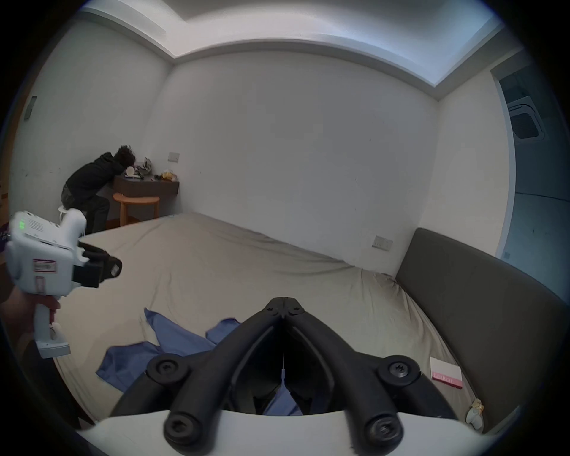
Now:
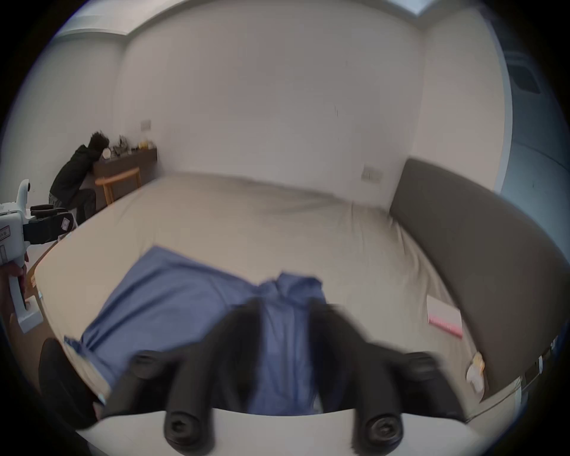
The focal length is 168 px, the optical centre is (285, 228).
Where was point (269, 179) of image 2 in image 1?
[285, 239]
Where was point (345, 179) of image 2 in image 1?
[356, 247]
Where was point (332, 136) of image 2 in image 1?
[349, 205]
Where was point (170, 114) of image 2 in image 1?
[199, 153]
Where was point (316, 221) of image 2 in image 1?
[329, 287]
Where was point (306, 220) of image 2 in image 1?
[321, 286]
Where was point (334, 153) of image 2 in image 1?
[349, 221]
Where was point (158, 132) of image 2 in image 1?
[183, 168]
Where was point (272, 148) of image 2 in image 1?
[292, 210]
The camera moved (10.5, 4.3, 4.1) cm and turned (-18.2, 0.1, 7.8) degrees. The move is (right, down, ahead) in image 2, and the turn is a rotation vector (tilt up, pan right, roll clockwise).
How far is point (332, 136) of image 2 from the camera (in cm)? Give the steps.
Match in image 1: (349, 205)
Lens distortion: too large to triangulate
Depth by eye ≈ 110.1 cm
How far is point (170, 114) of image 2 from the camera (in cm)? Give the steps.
Match in image 1: (199, 153)
Lens distortion: too large to triangulate
Depth by eye ≈ 107.5 cm
